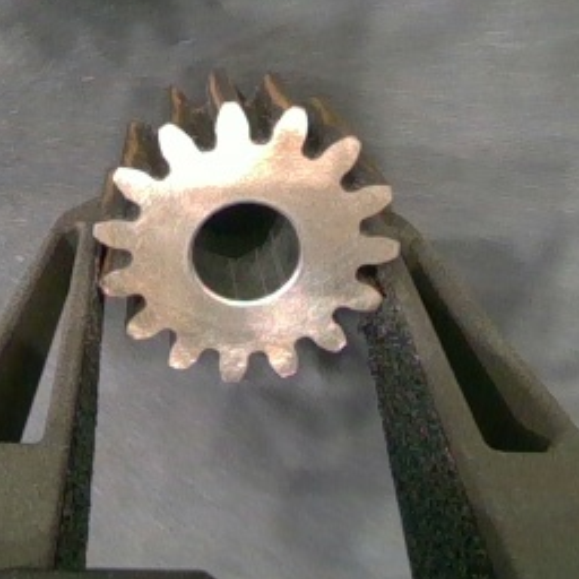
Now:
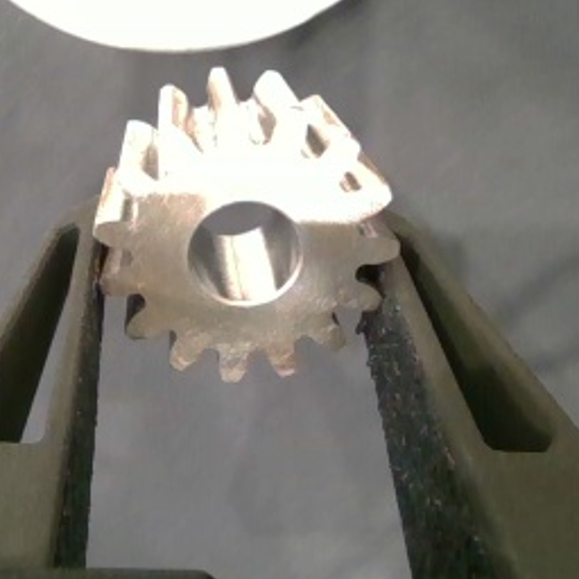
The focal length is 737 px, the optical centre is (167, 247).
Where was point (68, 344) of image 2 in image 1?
on the gripper
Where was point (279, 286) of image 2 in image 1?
moved
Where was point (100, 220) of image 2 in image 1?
moved
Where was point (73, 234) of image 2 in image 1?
on the gripper
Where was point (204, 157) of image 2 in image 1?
moved
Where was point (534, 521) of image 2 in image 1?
on the gripper
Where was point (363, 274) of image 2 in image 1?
on the gripper
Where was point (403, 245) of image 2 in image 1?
on the gripper
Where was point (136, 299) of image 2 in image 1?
on the gripper
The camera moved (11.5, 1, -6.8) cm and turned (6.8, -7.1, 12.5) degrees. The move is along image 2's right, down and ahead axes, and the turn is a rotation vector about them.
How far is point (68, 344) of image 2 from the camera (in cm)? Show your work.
In image 1: it moves with the camera, so can't triangulate
Estimated depth ≈ 8.9 cm
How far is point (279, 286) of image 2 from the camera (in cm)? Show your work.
In image 1: it moved, so can't triangulate
Estimated depth ≈ 10.6 cm
